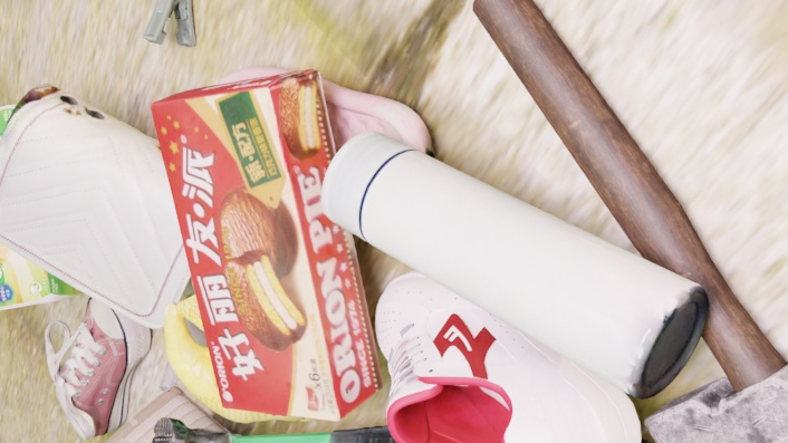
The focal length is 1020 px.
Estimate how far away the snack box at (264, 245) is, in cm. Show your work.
Edges: (233, 83), (302, 418)
Physical size across the line of sight ≈ 24.1 cm
Size in the image = √((302 - 233)² + (418 - 83)²) = 342 px
Distance from the camera = focal length · physical size / size in the image = 1020 · 24.1 / 342 = 71.9 cm
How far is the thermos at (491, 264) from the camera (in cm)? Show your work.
Edges: (325, 171), (692, 353)
Physical size across the line of sight ≈ 23.4 cm
Size in the image = √((692 - 325)² + (353 - 171)²) = 410 px
Distance from the camera = focal length · physical size / size in the image = 1020 · 23.4 / 410 = 58.2 cm
